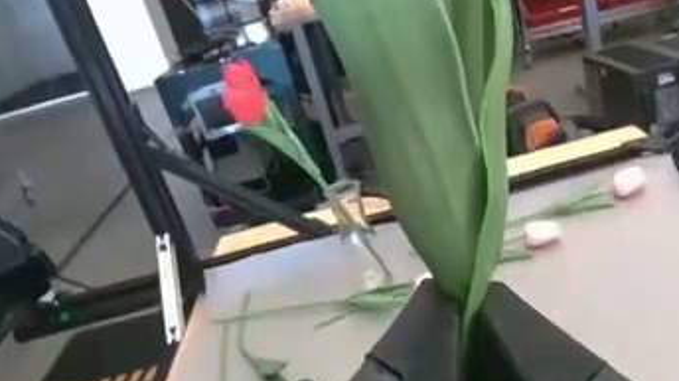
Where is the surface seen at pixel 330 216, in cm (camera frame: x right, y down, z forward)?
(-1.0, 4.0, 99.4)

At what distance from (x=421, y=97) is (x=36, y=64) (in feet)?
15.950

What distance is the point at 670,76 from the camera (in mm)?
2202

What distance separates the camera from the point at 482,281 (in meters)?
0.098

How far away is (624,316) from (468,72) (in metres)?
0.614

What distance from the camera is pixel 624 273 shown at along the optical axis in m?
0.688

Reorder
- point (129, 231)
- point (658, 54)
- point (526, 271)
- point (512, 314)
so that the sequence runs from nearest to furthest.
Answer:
1. point (512, 314)
2. point (526, 271)
3. point (658, 54)
4. point (129, 231)

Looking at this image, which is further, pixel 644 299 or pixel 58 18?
pixel 58 18

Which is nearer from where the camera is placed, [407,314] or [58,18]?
[407,314]

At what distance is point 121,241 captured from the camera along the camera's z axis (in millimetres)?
3481

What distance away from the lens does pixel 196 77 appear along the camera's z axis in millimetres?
2823

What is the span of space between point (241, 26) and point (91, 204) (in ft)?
6.472

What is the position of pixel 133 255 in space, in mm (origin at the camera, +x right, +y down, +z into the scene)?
(-999, 321, 3266)

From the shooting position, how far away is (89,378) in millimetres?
2416

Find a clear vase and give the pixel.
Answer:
(350,216)

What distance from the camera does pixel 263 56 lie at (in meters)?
2.817

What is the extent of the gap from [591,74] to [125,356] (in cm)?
217.3

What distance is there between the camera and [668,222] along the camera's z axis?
0.753m
